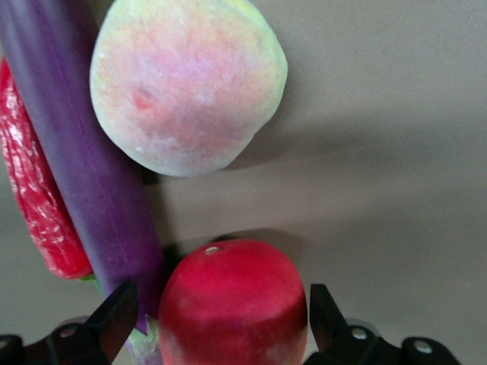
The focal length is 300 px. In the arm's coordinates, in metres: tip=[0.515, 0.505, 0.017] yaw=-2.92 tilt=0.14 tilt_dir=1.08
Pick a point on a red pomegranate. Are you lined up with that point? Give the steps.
Red pomegranate: at (231, 303)
Where the gripper would land: (226, 290)
Offset right in the image ≈ 0.008 m
Offset up in the image ≈ 0.016 m (measured in the arm's xy plane; from this camera angle, the point appears below the landing spot)
Image right, in the arm's axes = (cos(yaw), sin(yaw)) = (cos(-2.92), sin(-2.92)) = (-0.976, -0.220)
Image up, in the arm's axes = (-sin(yaw), cos(yaw)) = (0.220, -0.976)
Move = offset right × image right + offset up × image up = 0.008 × (-0.976, -0.220) + 0.016 × (0.220, -0.976) = (-0.004, -0.017) m
Target = tip + move = (0.515, 0.505) + (-0.004, -0.017) = (0.511, 0.488) m
Distance to move = √((-0.004)² + (-0.017)²) = 0.017 m
Lined up (within 0.02 m)? 0.017 < 0.02, so yes
